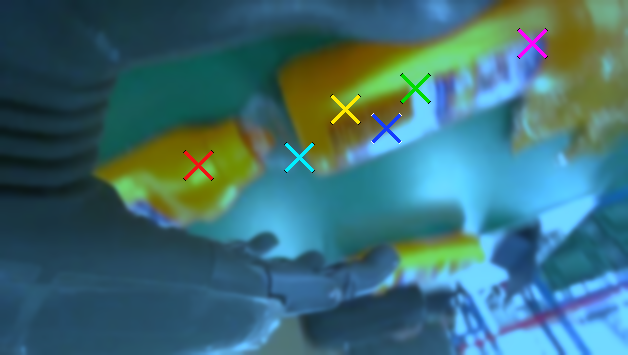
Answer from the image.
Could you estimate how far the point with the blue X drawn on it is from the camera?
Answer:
roughly 9.1 in
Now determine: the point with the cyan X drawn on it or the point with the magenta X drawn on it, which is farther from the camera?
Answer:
the point with the cyan X drawn on it
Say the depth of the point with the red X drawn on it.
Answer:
roughly 9.7 in
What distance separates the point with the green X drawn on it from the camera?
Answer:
roughly 8.5 in
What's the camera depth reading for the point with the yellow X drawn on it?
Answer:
roughly 8.6 in
